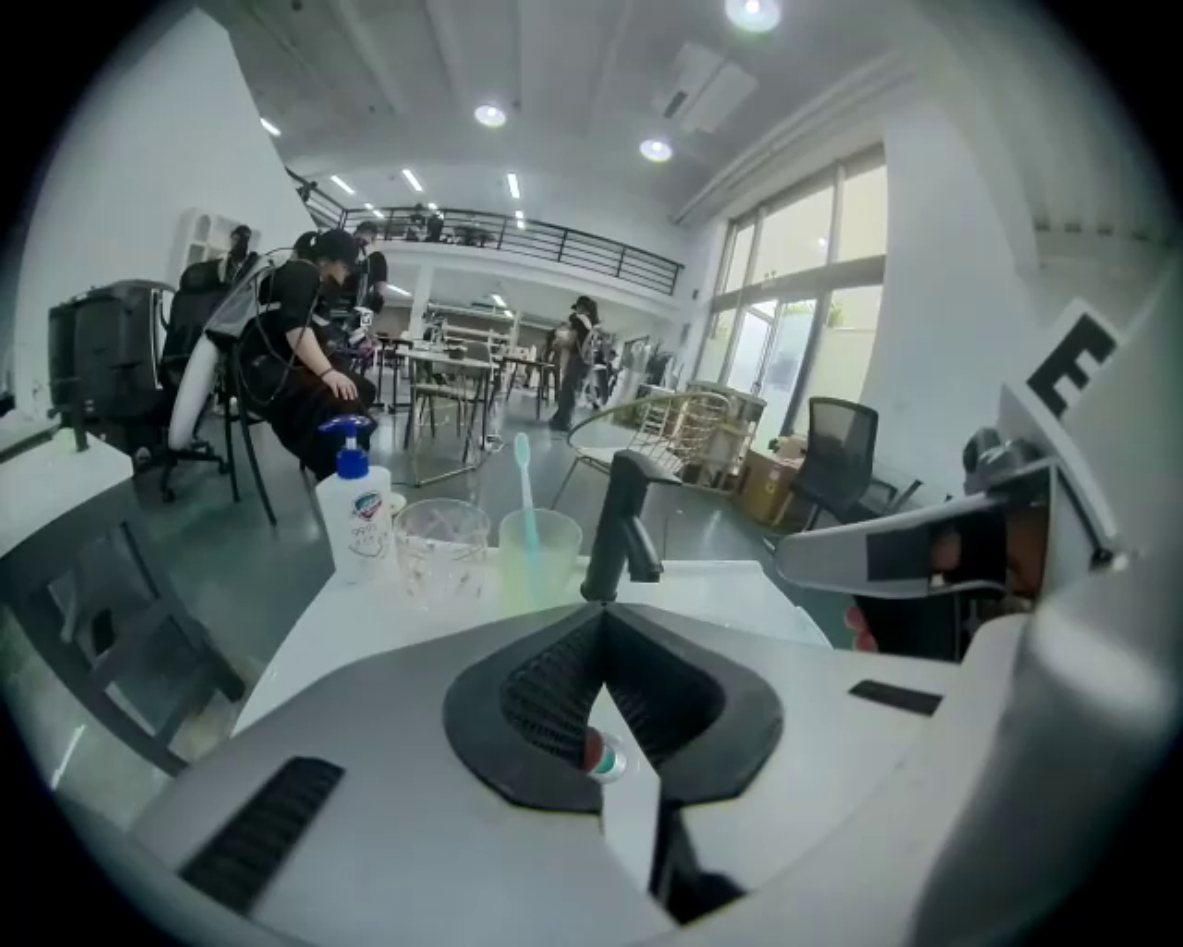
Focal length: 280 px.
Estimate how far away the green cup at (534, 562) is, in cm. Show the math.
Physical size ≈ 7.1 cm
Opposite edges: (500, 562), (575, 562)
Apparent size = 575 − 500 = 75 px
Depth = focal length × physical size / apparent size = 280 × 7.1 / 75 = 26.5 cm
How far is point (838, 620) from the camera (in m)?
1.008
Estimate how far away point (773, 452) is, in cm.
259.4
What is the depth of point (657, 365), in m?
5.031
